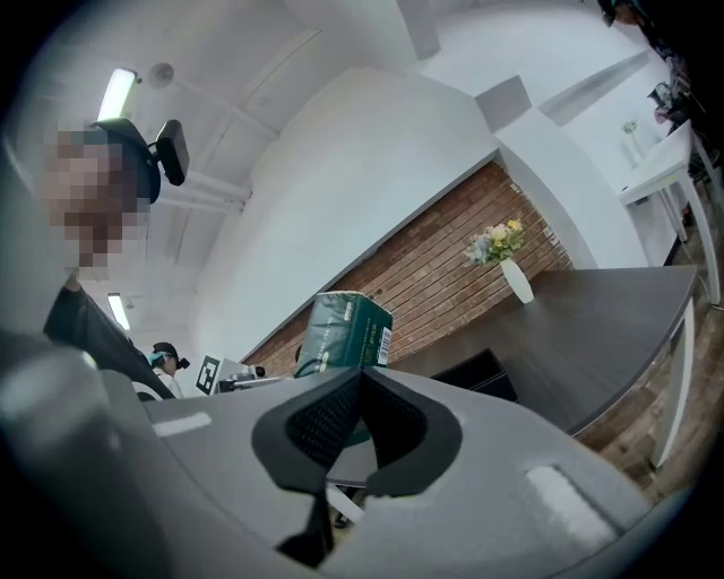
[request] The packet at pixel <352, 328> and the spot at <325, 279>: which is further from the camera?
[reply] the spot at <325, 279>
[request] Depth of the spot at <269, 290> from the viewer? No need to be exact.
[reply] about 134 centimetres
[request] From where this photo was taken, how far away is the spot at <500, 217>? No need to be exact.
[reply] about 76 centimetres
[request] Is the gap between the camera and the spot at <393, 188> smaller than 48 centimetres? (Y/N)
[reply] N
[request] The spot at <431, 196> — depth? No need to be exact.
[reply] about 80 centimetres
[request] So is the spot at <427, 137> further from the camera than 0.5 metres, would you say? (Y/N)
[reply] Y
